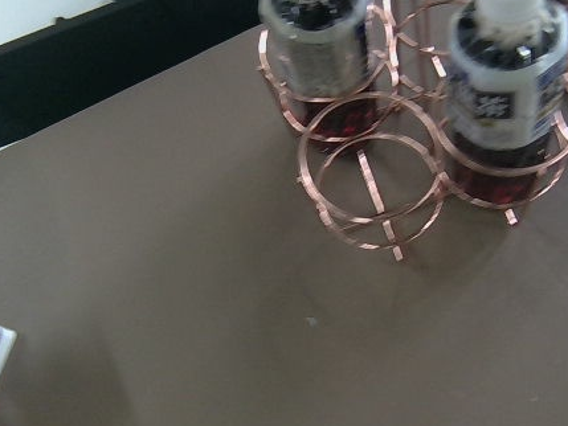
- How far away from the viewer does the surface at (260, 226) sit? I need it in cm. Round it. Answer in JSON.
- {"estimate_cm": 48}
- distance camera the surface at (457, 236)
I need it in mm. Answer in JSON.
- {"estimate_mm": 461}
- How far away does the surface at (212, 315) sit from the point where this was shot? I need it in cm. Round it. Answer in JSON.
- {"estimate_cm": 46}
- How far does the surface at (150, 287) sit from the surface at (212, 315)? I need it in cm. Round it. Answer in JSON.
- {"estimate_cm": 5}
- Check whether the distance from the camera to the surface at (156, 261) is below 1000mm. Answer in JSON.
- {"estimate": true}
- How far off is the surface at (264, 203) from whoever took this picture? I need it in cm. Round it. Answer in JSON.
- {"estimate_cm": 49}
